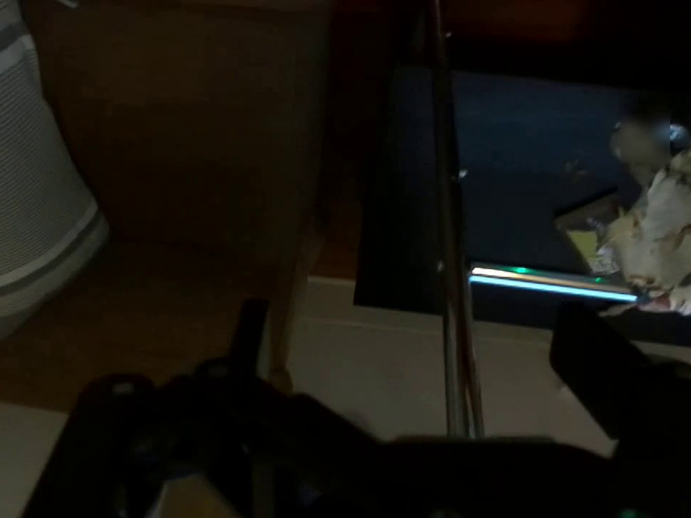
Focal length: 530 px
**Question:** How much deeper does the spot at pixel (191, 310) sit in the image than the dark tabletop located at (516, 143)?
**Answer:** About 16.7 centimeters

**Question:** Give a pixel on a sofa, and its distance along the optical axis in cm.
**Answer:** (178, 165), 90.5 centimeters

